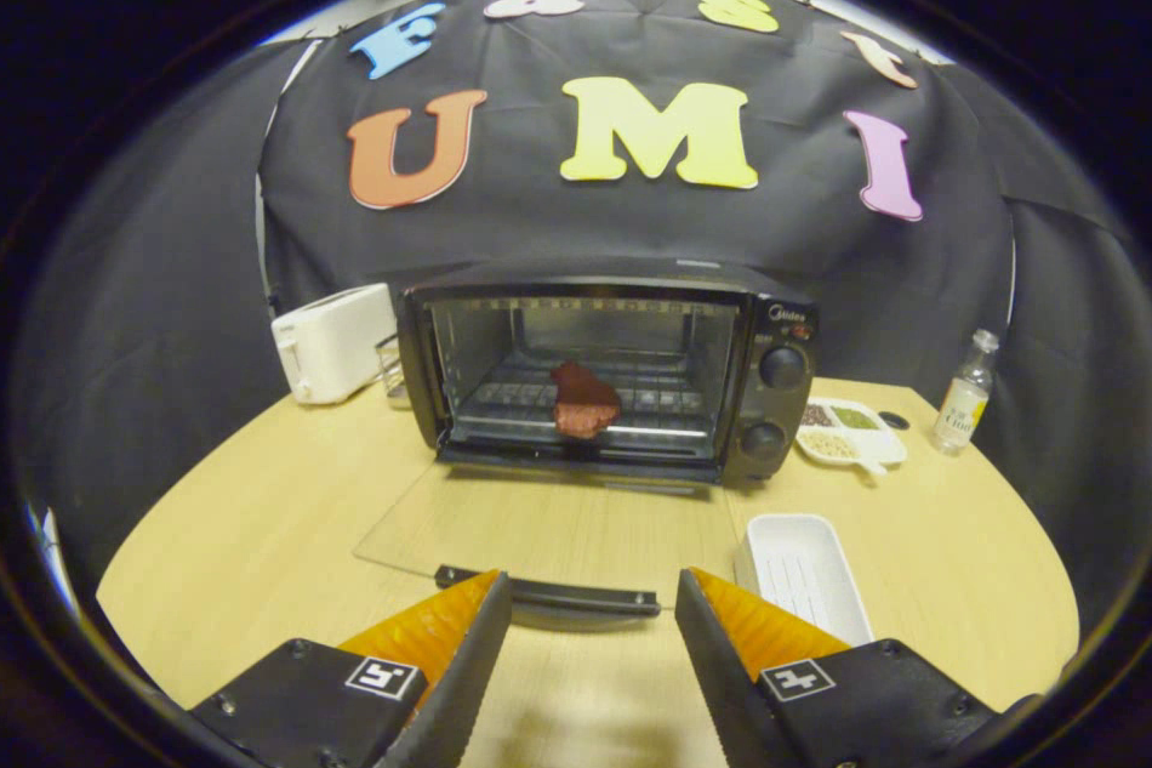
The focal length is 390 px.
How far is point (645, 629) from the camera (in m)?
0.21
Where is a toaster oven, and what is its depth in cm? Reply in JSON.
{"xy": [543, 322], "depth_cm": 52.7}
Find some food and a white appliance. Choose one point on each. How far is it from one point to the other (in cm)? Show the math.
Food: pixel (586, 409), depth ≈ 35.1 cm
White appliance: pixel (328, 334), depth ≈ 44.3 cm
Difference across the image ≈ 39.9 cm
Depth difference = 44.3 − 35.1 = 9.2 cm
Total distance = √(difference across the image² + depth difference²) = √(39.9² + 9.2²) = 40.9 cm
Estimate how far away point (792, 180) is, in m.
0.51
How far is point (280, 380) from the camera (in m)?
0.65
